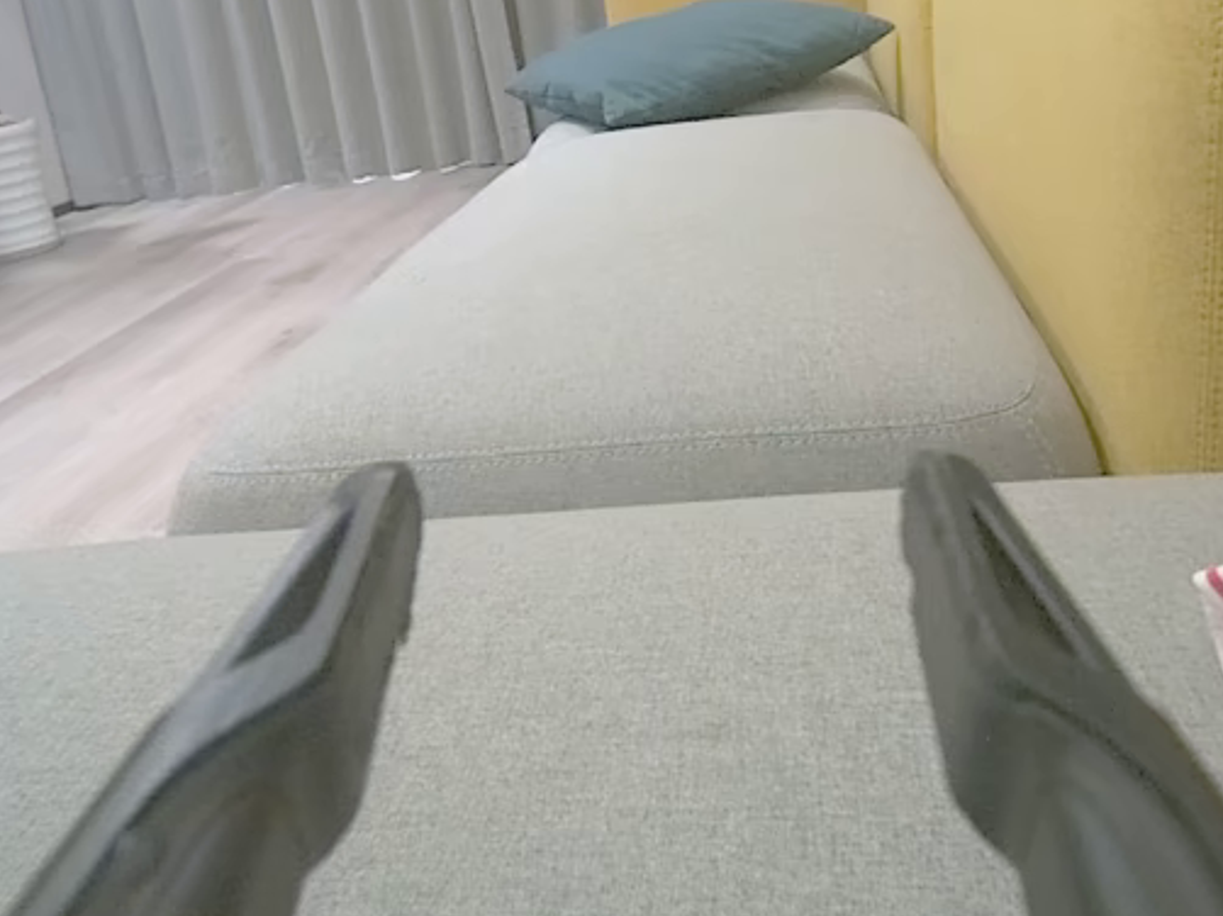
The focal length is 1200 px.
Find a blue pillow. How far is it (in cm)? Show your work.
Location: (724, 52)
Edges: (536, 107), (861, 14)
Apparent size = sqrt((861 - 536)^2 + (107 - 14)^2) = 338 px
Actual size ≈ 51.3 cm
Distance from the camera = focal length * actual size / apparent size = 1200 * 51.3 / 338 = 182.1 cm
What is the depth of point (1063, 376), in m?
0.77
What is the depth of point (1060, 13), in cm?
75.6
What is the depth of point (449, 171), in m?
3.92
